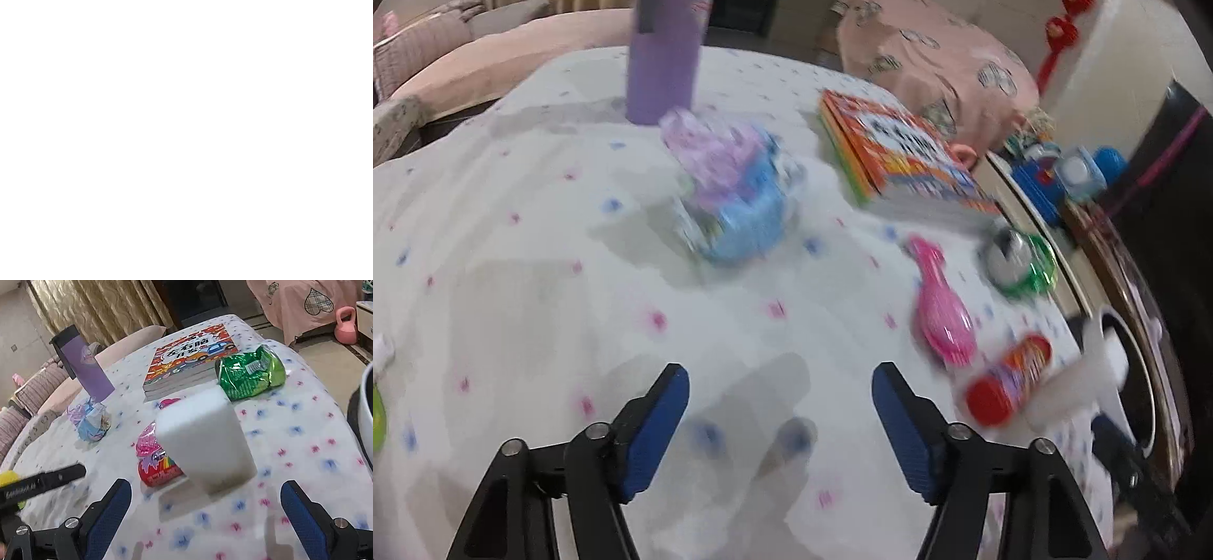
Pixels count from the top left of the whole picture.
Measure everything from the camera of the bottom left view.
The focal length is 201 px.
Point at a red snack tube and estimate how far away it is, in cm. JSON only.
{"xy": [156, 459], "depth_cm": 18.1}
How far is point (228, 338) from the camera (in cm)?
32.7
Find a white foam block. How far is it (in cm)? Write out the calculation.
Location: (205, 441)
Endpoints: (176, 464), (238, 421)
Size in the image = √((238 − 176)² + (464 − 421)²) = 75 px
Real size ≈ 5.0 cm
Distance = focal length × real size / size in the image = 201 × 5.0 / 75 = 13.4 cm
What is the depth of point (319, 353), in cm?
107.2
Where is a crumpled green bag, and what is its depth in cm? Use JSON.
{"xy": [249, 376], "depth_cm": 21.7}
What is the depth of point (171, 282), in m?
2.791
